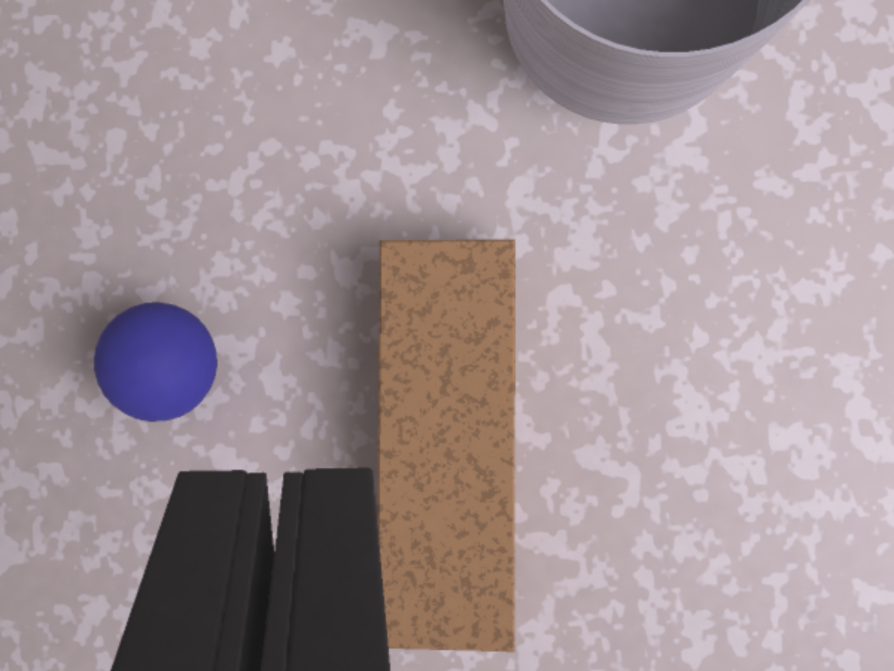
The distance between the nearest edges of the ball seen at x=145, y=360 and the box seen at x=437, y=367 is 5.6 cm.
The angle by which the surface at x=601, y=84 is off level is 87°.
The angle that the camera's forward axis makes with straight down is 4°.
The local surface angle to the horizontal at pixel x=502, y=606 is 0°.
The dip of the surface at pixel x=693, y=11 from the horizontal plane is 0°.
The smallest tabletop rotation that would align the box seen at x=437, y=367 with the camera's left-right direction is 90°.
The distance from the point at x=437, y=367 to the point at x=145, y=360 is 9.1 cm.
